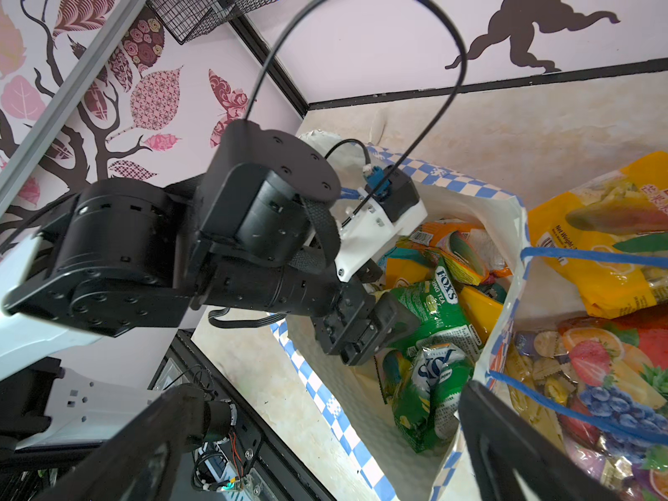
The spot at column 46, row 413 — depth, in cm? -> 27.4 cm
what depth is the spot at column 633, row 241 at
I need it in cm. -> 29.9 cm
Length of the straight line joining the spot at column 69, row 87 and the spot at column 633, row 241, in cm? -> 84.7 cm
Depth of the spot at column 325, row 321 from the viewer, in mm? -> 246 mm
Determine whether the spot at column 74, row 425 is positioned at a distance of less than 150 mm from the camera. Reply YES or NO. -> NO
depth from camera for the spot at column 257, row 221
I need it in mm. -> 150 mm
